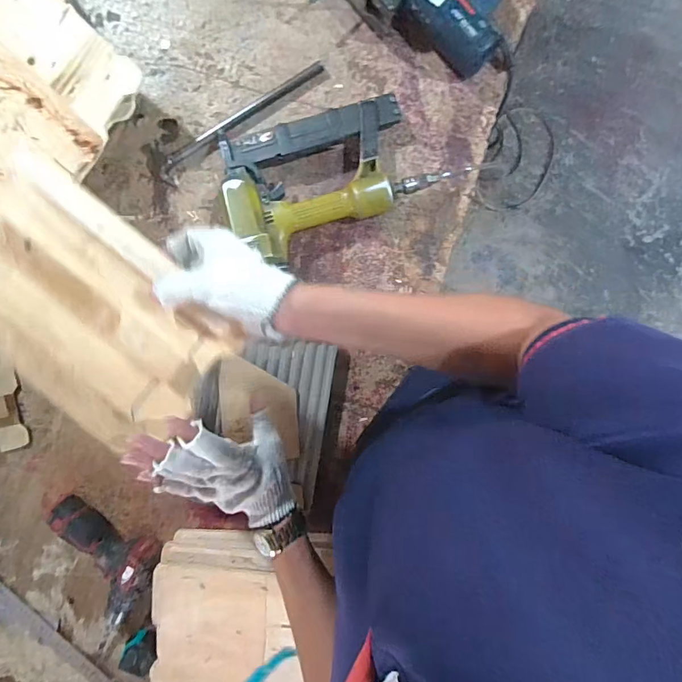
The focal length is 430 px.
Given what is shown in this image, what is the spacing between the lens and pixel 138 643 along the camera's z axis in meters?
0.72

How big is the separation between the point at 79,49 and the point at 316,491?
0.71 metres

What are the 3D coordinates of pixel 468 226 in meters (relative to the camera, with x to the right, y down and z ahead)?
(0.399, -0.359, 1.350)

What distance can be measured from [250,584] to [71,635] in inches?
15.42

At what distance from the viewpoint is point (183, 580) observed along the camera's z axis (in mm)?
607

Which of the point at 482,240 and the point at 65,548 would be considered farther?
the point at 482,240

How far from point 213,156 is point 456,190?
383 millimetres

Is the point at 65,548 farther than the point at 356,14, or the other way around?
the point at 65,548

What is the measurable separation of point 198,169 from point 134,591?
26.65 inches

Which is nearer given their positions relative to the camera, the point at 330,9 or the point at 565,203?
the point at 330,9

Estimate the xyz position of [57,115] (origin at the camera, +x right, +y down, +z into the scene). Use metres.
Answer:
(-0.369, -0.293, 0.559)

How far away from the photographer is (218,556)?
2.035 ft

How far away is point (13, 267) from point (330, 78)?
503mm

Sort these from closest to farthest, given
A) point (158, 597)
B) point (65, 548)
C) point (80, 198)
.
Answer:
point (80, 198), point (158, 597), point (65, 548)

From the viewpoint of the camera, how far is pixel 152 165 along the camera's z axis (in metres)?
0.67

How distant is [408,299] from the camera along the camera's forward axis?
369mm

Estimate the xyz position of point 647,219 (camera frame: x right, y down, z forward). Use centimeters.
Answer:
(93.8, -37.3, 131.5)

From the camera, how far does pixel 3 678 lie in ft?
2.48

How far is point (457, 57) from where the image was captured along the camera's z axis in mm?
606

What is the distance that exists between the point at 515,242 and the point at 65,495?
1314mm

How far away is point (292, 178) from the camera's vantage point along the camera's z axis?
674 millimetres

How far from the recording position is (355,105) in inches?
24.52

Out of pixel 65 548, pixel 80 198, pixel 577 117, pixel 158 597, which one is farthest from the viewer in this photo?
pixel 577 117
